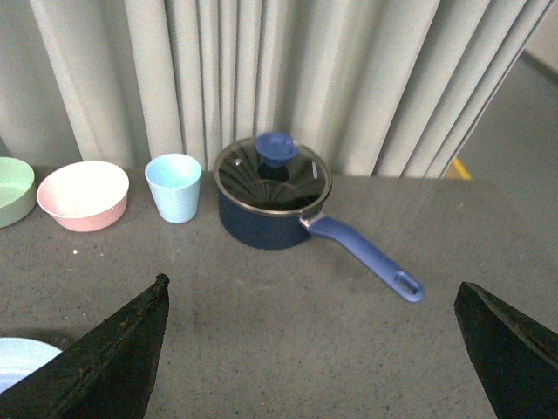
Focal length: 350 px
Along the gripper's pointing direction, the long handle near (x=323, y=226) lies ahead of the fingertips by 0.301 m.
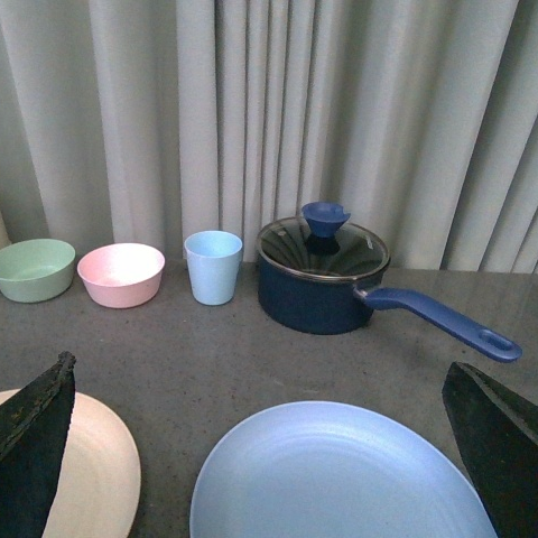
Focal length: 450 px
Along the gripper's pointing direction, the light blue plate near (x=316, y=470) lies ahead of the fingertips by 0.171 m.
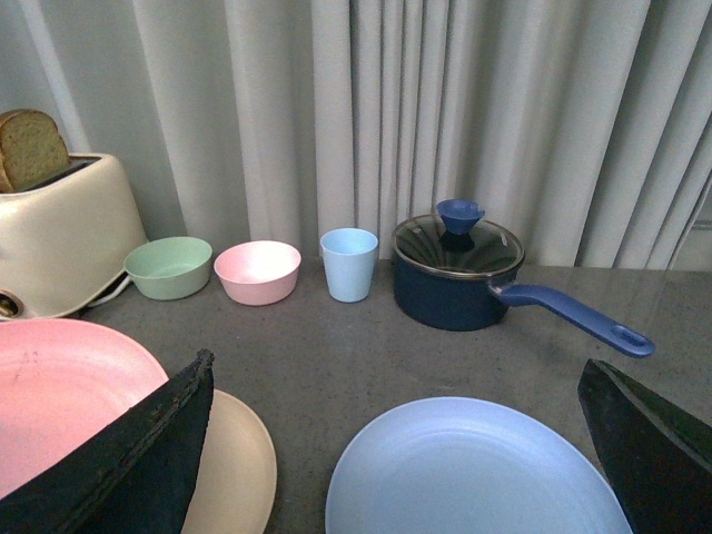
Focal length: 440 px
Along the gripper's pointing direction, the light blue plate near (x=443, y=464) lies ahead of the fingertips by 0.172 m.
